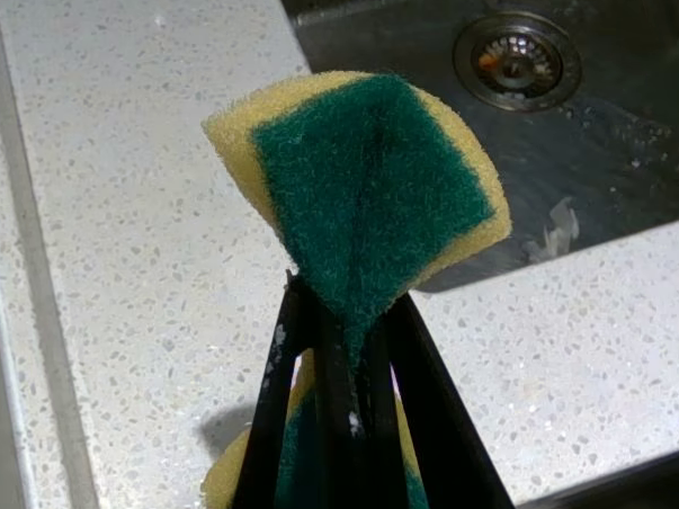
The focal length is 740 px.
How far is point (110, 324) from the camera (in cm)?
29.6
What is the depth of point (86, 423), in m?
0.278
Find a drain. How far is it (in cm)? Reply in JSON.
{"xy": [518, 59], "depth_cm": 65.5}
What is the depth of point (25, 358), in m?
0.262
